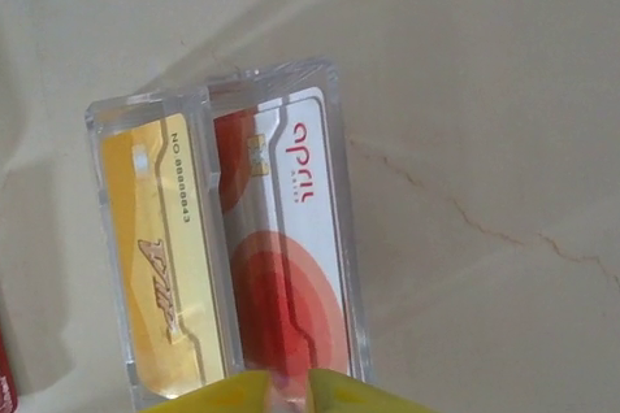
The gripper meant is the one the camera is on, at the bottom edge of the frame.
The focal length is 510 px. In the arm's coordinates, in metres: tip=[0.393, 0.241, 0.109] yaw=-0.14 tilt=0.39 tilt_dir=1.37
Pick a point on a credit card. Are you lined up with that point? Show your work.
Credit card: pixel (285, 253)
Going straight down, the gripper lands at: (284, 326)
Offset right in the image ≈ 0.000 m
Offset up in the image ≈ 0.020 m
Image right, in the arm's axes = (cos(yaw), sin(yaw)) = (cos(-0.14), sin(-0.14)) = (0.990, -0.140)
Image up, in the arm's axes = (-sin(yaw), cos(yaw)) = (0.140, 0.990)
Move = offset right × image right + offset up × image up = 0.000 × (0.990, -0.140) + 0.020 × (0.140, 0.990) = (0.003, 0.020) m
Goal = tip + move = (0.393, 0.241) + (0.003, 0.020) = (0.396, 0.261) m
Length of the move = √(0.003² + 0.020²) = 0.02022 m
Lined up (within 0.02 m)? 0.02022 ≥ 0.02, so no
